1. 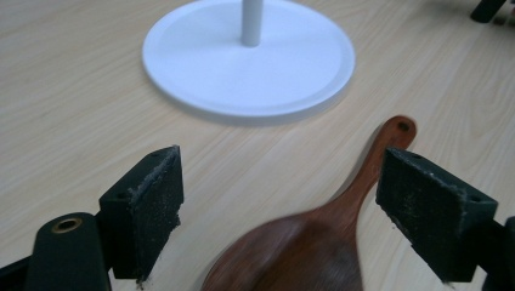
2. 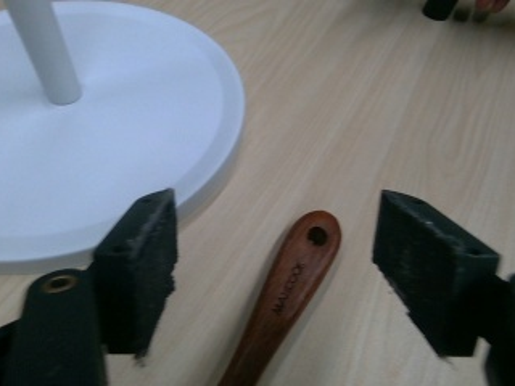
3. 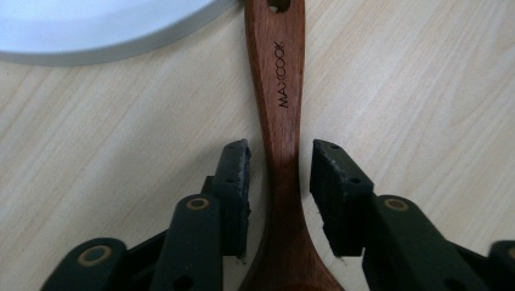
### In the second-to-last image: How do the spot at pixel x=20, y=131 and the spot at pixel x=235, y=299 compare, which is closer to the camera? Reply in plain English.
When the spot at pixel x=20, y=131 and the spot at pixel x=235, y=299 are compared by distance to the camera, the closer is the spot at pixel x=235, y=299.

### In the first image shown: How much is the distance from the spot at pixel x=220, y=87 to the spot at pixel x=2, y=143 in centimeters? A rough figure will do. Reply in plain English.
A straight line from the spot at pixel x=220, y=87 to the spot at pixel x=2, y=143 would be 17 cm long.

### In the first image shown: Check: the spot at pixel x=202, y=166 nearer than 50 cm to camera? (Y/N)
Y

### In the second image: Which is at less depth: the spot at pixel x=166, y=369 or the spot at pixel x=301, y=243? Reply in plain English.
Checking the spot at pixel x=166, y=369 against the spot at pixel x=301, y=243, the one with less depth is the spot at pixel x=166, y=369.

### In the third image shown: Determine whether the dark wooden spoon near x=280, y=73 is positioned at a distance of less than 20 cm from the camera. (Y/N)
Y

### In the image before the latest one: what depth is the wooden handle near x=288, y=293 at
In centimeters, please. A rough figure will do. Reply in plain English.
The wooden handle near x=288, y=293 sits 15 cm from the camera.

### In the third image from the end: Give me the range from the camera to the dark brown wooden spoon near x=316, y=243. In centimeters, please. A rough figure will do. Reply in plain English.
The camera is separated from the dark brown wooden spoon near x=316, y=243 by 15 cm.

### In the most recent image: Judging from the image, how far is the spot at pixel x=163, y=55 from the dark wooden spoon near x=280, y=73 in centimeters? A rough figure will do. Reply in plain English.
Straight-line distance, the spot at pixel x=163, y=55 to the dark wooden spoon near x=280, y=73: 5 cm.

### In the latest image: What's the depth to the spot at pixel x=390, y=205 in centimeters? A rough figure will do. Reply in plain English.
Along the camera's viewing axis, the spot at pixel x=390, y=205 is 7 cm out.

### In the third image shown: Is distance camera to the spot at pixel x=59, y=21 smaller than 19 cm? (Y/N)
Y

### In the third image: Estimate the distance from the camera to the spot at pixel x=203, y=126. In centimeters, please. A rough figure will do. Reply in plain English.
Relative to the camera, the spot at pixel x=203, y=126 sits at a depth of 11 cm.

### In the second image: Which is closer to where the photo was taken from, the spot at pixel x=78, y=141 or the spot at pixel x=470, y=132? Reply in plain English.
Checking the spot at pixel x=78, y=141 against the spot at pixel x=470, y=132, the one with less depth is the spot at pixel x=78, y=141.

